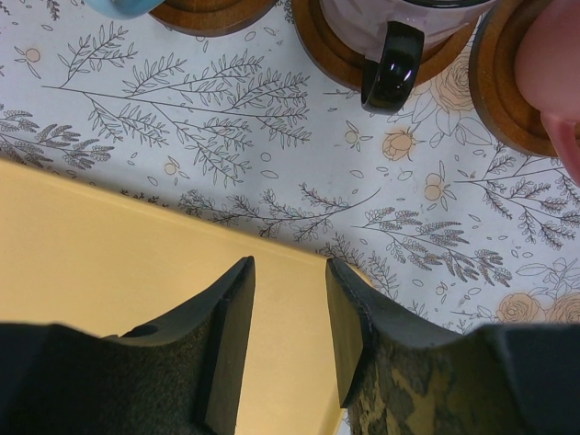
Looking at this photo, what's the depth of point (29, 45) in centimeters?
The camera's distance to point (29, 45) comes out to 22.1 centimetres.
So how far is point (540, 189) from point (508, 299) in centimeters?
Point (540, 189) and point (508, 299) are 7.6 centimetres apart.
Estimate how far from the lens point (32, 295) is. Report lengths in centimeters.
The z-distance from the camera to point (32, 295) is 24.6 centimetres.
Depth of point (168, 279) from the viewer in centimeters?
The camera sees point (168, 279) at a depth of 24.2 centimetres.
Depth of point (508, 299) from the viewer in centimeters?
Point (508, 299) sits 24.3 centimetres from the camera.
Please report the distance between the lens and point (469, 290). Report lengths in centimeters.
Along the camera's viewing axis, point (469, 290) is 24.2 centimetres out.
